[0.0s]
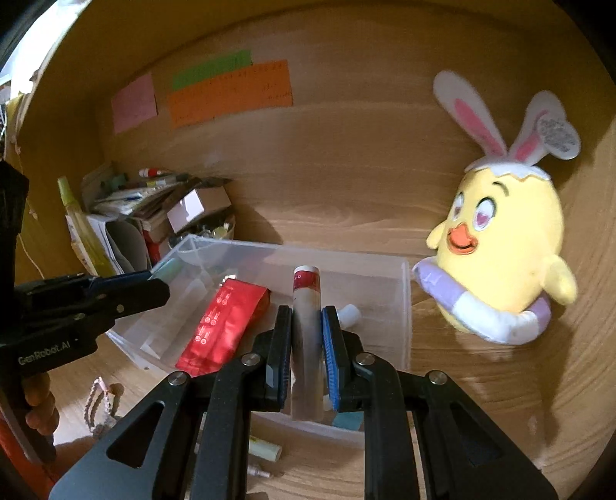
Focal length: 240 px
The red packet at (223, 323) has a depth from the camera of 9 inches.
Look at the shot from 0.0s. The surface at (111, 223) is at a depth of 10 inches.
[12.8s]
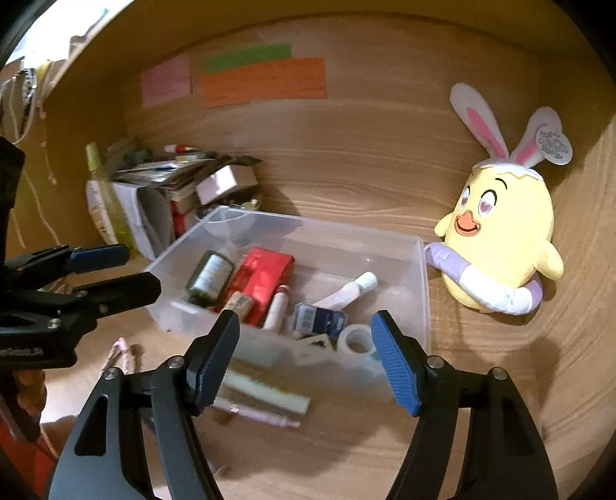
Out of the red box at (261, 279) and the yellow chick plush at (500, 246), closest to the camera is the yellow chick plush.
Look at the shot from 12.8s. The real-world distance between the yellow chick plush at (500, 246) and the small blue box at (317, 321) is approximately 8 inches.
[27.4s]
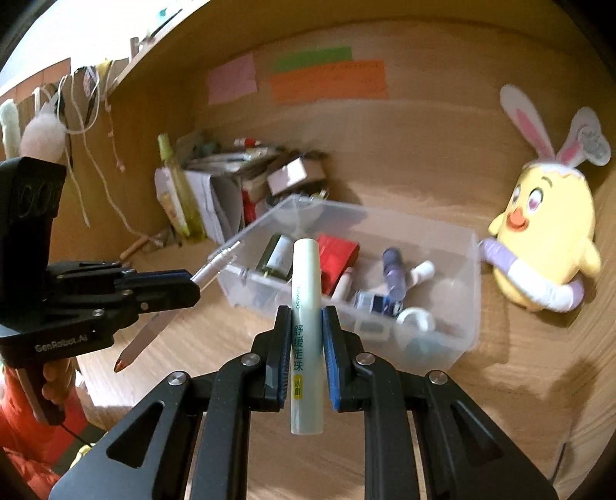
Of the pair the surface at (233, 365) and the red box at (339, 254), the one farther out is the red box at (339, 254).
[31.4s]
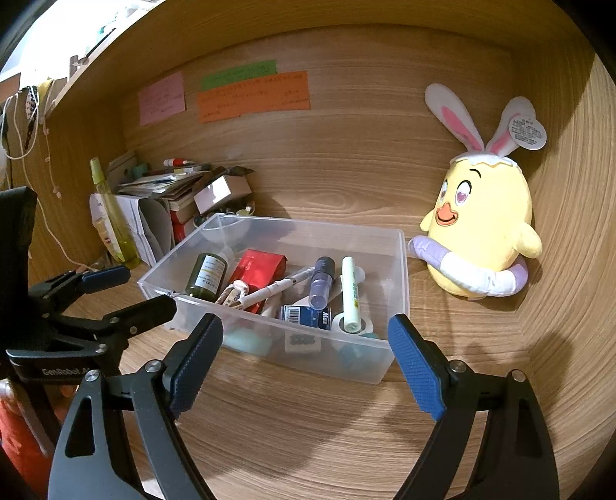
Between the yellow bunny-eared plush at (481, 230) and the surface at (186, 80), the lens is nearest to the yellow bunny-eared plush at (481, 230).
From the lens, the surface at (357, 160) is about 13 inches away.
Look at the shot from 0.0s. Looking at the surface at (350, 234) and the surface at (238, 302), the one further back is the surface at (350, 234).
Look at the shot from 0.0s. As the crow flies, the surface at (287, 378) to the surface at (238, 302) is 7 inches.
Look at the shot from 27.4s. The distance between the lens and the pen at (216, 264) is 6 inches.
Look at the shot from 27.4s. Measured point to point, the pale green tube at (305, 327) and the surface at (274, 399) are 2 inches apart.
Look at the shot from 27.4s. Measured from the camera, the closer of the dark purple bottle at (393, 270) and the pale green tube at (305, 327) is the pale green tube.
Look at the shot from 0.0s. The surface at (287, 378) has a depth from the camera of 3 inches.
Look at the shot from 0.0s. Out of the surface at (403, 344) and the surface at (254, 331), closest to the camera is the surface at (403, 344).
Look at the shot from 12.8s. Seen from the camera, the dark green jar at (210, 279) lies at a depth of 9 inches.
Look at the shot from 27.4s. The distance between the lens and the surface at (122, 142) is 14 inches.
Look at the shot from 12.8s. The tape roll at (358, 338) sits 8 inches from the camera.
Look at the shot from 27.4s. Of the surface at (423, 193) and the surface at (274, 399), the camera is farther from the surface at (423, 193).
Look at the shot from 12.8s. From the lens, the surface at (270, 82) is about 11 inches away.
